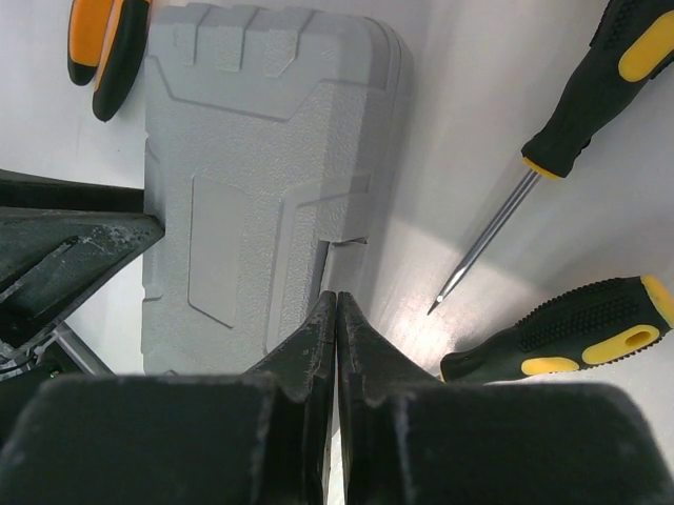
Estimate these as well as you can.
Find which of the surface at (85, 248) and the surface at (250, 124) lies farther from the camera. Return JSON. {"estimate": "surface at (85, 248)"}
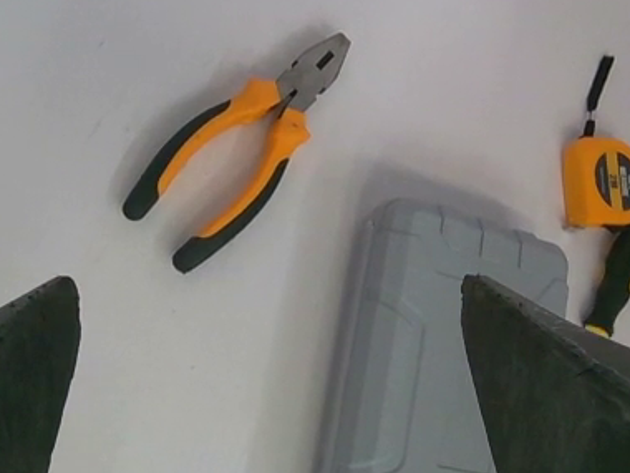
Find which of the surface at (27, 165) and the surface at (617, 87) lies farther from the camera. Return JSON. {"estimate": "surface at (617, 87)"}
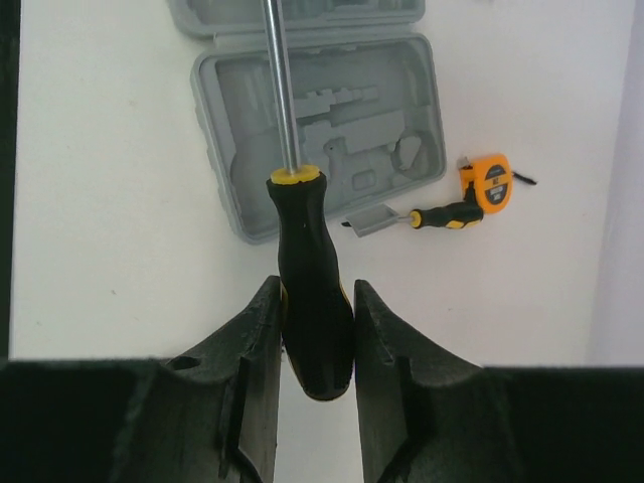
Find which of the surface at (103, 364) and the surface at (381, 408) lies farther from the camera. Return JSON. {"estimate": "surface at (381, 408)"}
